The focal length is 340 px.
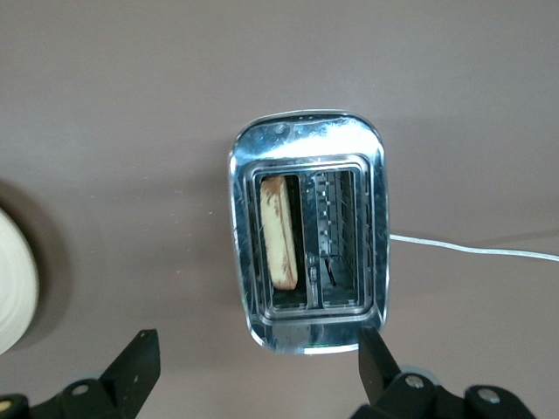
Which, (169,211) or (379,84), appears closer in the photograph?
(379,84)

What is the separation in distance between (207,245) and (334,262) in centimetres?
20.4

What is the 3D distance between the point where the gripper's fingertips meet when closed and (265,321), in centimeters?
19.8

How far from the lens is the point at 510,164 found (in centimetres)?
49.0

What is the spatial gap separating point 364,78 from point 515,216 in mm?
307

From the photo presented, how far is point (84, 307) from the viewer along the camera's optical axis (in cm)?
55.1

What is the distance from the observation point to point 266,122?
0.317m

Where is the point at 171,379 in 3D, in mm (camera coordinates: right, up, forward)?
(-188, -289, 574)

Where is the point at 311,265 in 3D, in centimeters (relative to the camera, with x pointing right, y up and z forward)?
(3.0, -5.6, 34.5)

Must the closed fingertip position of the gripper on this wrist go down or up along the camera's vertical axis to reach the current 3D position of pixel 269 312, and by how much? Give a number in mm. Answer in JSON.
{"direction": "down", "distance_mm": 46}

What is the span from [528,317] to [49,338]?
789 millimetres

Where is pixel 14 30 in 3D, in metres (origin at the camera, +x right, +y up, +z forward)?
(-0.372, 0.252, 0.468)

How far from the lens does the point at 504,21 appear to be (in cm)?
45.2

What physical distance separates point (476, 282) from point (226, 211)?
0.405 metres

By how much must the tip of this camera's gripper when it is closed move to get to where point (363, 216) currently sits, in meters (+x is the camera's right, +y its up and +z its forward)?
(0.092, 0.054, 0.172)

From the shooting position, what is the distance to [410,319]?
543 mm

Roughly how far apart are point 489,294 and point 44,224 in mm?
710

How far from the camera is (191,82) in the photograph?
0.477 meters

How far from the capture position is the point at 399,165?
1.620 ft

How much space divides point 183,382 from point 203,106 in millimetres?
457

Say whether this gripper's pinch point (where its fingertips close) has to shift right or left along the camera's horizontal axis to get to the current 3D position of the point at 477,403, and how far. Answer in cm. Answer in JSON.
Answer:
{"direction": "right", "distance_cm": 6.5}

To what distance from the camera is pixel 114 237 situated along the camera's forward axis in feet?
1.723

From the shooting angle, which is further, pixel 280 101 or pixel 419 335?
pixel 419 335

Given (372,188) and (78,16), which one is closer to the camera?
(372,188)

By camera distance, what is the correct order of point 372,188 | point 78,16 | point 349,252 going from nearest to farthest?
1. point 372,188
2. point 349,252
3. point 78,16

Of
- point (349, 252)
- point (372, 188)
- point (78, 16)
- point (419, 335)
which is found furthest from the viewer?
point (419, 335)

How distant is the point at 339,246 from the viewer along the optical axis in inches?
17.33
